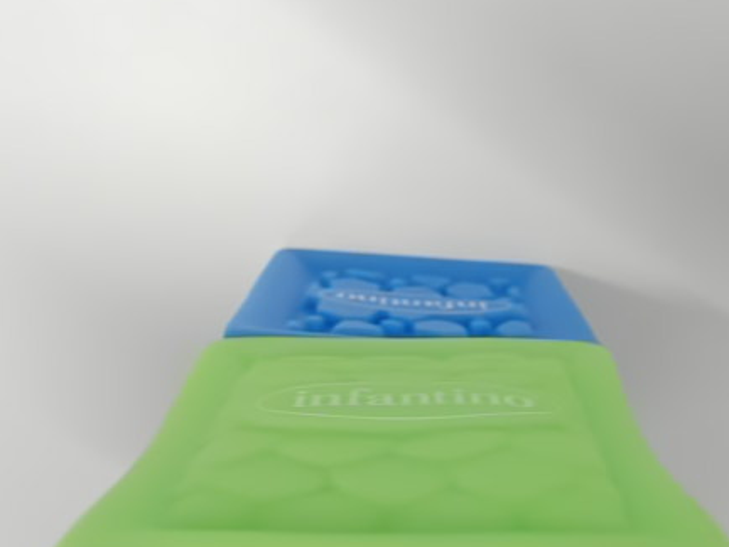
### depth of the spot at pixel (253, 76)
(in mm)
It's about 159 millimeters away.

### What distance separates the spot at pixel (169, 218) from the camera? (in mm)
The spot at pixel (169, 218) sits about 167 millimeters away.

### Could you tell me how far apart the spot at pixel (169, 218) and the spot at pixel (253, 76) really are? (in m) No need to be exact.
Close to 0.03 meters.

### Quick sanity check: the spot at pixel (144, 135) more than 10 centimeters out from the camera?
yep

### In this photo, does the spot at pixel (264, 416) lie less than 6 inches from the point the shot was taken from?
yep

